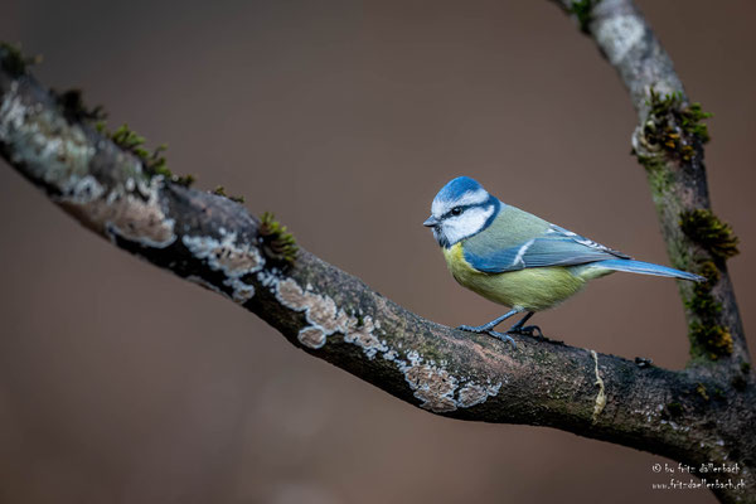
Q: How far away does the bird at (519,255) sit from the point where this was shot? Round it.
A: 37 cm
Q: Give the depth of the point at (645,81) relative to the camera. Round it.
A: 43 cm
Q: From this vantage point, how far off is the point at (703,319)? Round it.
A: 40 cm
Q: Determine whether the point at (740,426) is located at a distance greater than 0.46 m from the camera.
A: Nope
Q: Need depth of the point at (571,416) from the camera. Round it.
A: 35 cm
